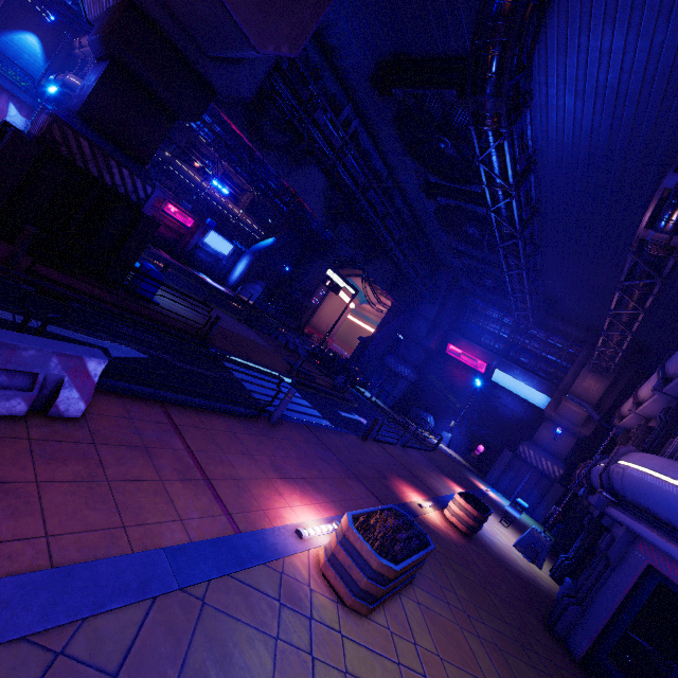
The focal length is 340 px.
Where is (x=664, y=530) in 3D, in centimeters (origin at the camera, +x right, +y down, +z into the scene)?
(623, 366, 648)

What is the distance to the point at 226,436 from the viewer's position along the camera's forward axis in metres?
6.86

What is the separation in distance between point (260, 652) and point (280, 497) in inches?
109

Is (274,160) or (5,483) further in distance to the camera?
(274,160)

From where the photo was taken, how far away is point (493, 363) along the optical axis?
2861 cm

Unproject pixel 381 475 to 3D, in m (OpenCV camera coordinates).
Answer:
(1.37, 4.35, 10.84)

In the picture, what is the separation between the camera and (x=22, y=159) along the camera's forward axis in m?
8.80

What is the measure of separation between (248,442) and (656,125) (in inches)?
537

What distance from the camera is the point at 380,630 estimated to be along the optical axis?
4586 mm

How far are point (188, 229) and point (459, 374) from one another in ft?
102

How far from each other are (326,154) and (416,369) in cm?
2103

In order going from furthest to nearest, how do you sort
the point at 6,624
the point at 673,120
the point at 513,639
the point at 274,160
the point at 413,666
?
the point at 274,160, the point at 673,120, the point at 513,639, the point at 413,666, the point at 6,624

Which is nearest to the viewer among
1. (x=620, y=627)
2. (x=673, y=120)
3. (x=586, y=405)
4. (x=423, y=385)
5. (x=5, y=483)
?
(x=5, y=483)

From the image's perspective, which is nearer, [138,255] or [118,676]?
[118,676]

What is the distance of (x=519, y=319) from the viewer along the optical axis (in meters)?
21.6

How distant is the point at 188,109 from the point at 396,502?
13914 mm

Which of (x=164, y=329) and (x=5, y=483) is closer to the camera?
(x=5, y=483)

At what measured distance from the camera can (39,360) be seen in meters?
4.14

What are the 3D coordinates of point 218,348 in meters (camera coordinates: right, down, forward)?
(-4.53, 0.34, 12.77)

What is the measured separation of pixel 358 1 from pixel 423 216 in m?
13.0

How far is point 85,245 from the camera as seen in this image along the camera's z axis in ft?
28.6

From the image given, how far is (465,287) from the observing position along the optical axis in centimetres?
2891

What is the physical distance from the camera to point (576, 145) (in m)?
11.4
